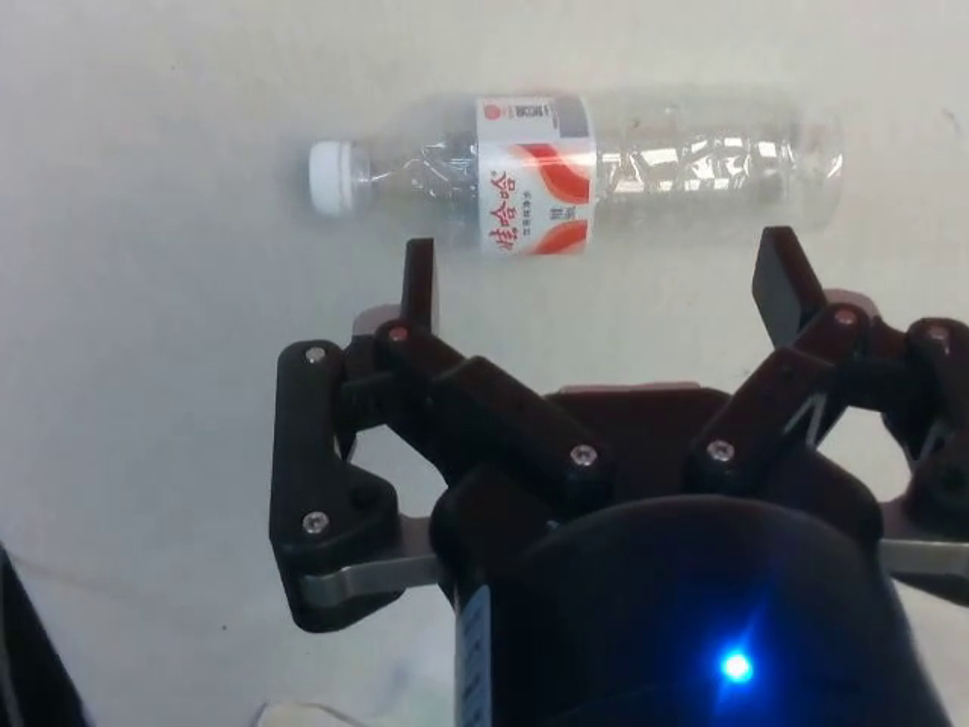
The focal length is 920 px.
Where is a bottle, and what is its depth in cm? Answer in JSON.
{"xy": [547, 173], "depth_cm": 37.8}
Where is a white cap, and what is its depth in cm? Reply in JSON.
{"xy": [330, 158], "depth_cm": 39.4}
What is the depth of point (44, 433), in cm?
53.1
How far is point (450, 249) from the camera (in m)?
0.465
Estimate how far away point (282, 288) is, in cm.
47.6
